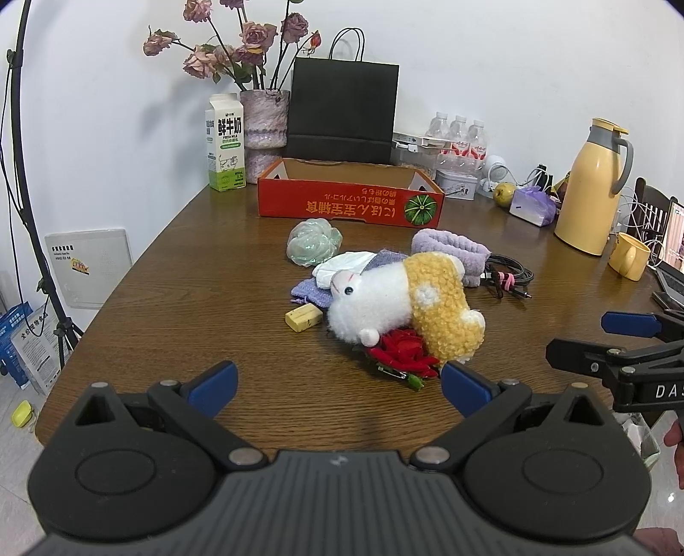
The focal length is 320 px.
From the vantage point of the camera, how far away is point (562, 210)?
2.006 feet

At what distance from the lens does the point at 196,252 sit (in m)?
0.425

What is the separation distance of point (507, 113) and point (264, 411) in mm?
1022

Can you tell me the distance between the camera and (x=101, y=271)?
91.9 centimetres

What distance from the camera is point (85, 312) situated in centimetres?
100.6

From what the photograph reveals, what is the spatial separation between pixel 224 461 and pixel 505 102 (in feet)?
3.515

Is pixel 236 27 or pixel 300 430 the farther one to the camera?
pixel 236 27

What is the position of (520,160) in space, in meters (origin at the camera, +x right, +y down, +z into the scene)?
(0.591, -0.408, 0.872)

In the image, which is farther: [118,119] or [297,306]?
[118,119]

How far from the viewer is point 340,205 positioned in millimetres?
537

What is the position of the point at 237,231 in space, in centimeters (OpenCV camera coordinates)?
(-16.7, -8.7, 49.7)

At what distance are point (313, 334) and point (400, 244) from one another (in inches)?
9.84

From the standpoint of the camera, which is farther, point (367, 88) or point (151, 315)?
point (367, 88)

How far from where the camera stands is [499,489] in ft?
0.148

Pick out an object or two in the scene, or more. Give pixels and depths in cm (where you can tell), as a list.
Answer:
- pale green ball [314,242]: 38.5 cm
- mug [629,257]
- yellow thermos [592,188]: 51.0 cm
- open red cardboard box [351,203]: 53.6 cm
- coiled black cable [509,274]
- milk carton [225,143]: 64.0 cm

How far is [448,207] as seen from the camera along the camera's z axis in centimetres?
70.7

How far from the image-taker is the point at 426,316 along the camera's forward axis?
247mm

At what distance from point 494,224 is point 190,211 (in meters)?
0.647
